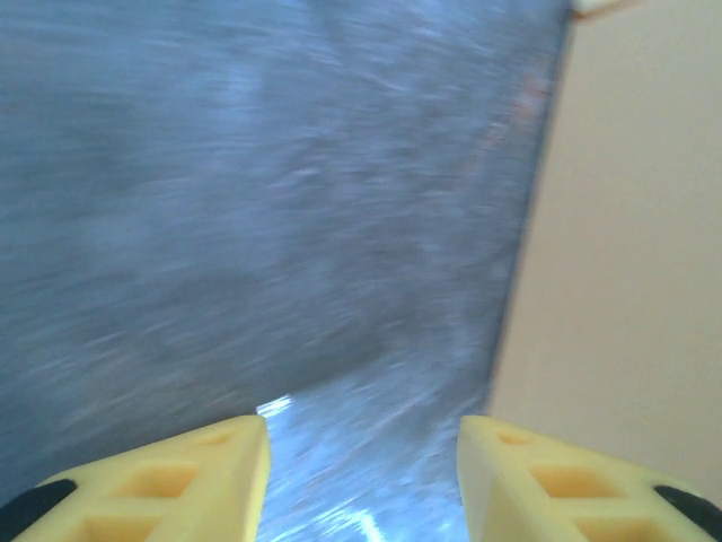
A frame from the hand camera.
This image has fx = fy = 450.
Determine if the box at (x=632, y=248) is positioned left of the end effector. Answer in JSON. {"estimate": false}
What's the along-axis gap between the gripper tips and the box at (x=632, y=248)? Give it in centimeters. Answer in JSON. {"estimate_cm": 2.9}
